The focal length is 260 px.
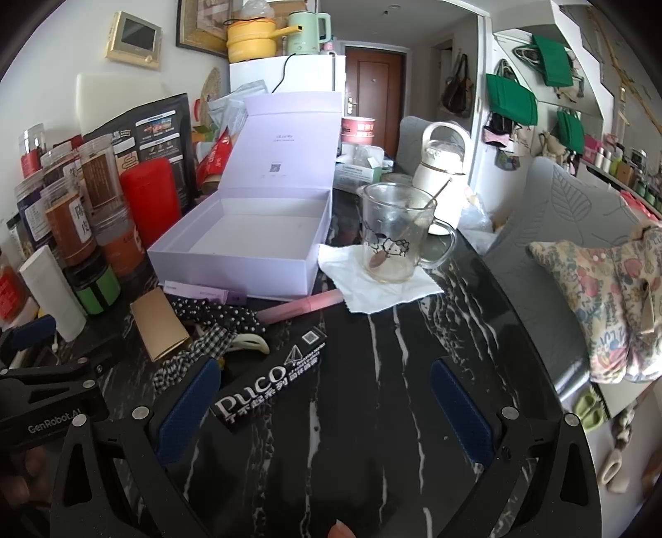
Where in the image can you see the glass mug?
[392,232]

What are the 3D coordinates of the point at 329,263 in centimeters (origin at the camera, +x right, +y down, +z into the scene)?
(0.6, -2.6, 34.7)

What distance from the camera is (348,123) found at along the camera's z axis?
522 millimetres

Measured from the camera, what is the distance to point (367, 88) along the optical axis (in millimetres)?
2966

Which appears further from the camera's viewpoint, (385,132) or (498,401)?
(385,132)

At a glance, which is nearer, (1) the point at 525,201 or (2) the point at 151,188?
(2) the point at 151,188

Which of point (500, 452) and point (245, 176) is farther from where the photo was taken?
point (245, 176)

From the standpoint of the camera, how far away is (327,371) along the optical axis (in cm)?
22.3

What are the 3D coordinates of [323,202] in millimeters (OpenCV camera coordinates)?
(-4, -142, 436)

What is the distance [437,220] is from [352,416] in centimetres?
22.4

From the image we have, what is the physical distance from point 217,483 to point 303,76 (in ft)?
4.037

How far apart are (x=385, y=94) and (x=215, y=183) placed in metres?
3.801

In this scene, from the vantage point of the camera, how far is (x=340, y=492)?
138mm

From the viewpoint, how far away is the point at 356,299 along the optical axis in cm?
29.2

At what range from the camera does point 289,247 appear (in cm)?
37.7

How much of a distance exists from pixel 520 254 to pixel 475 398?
52.0 centimetres

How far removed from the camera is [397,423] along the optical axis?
0.182 metres

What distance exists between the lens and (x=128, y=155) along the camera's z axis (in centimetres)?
34.0

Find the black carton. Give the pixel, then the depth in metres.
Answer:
(269, 377), 0.190 metres
